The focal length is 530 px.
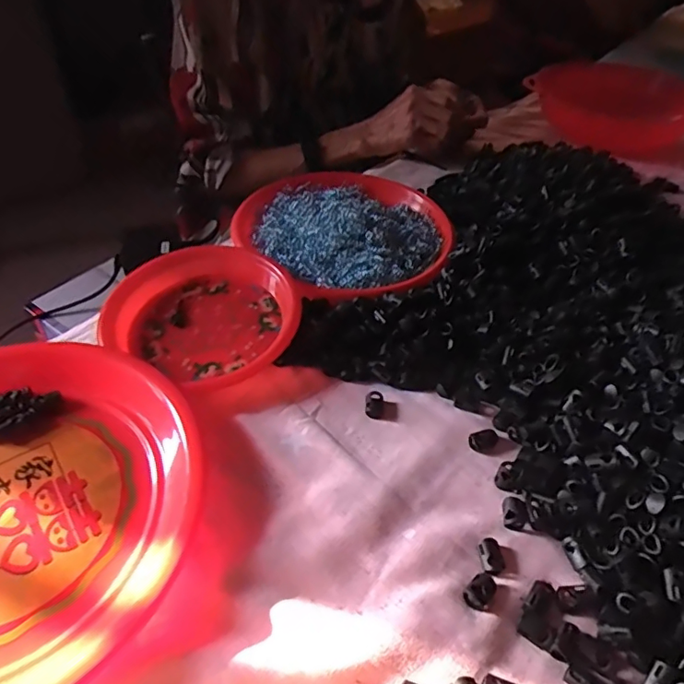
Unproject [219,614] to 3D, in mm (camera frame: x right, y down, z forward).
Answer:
(-69, 154, 299)

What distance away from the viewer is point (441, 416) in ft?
1.354

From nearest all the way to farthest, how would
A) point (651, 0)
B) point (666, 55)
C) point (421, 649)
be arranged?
point (421, 649), point (666, 55), point (651, 0)

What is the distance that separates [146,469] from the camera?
0.354m

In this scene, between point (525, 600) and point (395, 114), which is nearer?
point (525, 600)

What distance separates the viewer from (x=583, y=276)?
50.1cm

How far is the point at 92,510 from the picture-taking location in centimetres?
33.7

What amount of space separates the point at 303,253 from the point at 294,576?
0.976 ft

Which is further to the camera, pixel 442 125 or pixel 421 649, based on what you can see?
pixel 442 125

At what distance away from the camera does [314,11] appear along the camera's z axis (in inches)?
27.96

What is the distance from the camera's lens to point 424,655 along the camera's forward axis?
291 millimetres

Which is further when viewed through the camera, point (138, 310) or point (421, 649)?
point (138, 310)

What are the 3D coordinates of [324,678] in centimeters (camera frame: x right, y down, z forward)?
(-0.9, 17.9, 28.1)

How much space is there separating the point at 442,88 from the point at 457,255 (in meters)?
0.322

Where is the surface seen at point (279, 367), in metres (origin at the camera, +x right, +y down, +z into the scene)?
(-0.051, 0.021, 0.432)

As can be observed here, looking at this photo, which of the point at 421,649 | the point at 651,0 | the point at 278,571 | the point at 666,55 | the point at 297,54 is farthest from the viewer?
the point at 651,0

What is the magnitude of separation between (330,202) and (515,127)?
0.417m

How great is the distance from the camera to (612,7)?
1035 millimetres

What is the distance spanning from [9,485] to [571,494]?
368 mm

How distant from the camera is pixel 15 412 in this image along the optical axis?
1.223 ft

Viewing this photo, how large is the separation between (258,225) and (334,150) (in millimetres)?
234

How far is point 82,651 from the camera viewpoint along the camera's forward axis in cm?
27.2

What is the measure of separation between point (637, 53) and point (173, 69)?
0.912 metres
